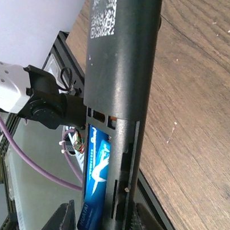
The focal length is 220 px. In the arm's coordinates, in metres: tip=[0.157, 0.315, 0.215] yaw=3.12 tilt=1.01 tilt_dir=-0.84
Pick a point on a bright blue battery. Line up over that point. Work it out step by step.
Bright blue battery: at (94, 187)
Where the gripper would land: (112, 216)
Gap right in the picture ≈ 0.001 m
Gap up in the picture ≈ 0.012 m
Picture right, in the arm's axes = (cos(yaw), sin(yaw)) = (cos(3.12), sin(3.12)) = (-1.000, 0.022)
Picture up, in the arm's axes = (-sin(yaw), cos(yaw)) = (-0.022, -1.000)
Move = gap right × picture right + gap up × picture up = 0.001 × (-1.000, 0.022) + 0.012 × (-0.022, -1.000) = (-0.001, -0.012) m
Goal = tip + move = (0.157, 0.315) + (-0.001, -0.012) = (0.156, 0.303) m
Distance to move = √((-0.001)² + (-0.012)²) = 0.012 m
Lined up before the move (within 0.02 m)? 0.012 < 0.02, so yes
